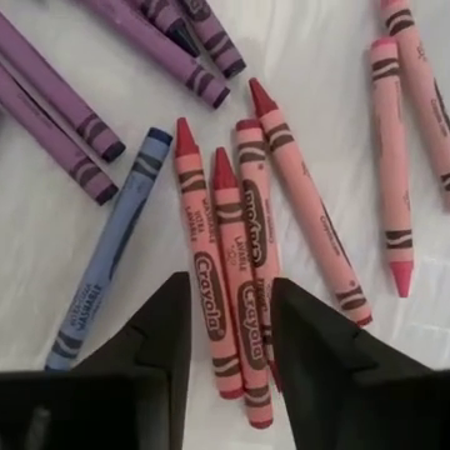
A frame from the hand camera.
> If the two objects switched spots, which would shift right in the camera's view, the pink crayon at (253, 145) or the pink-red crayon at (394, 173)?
the pink crayon
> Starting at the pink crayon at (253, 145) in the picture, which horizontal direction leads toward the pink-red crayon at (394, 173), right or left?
right
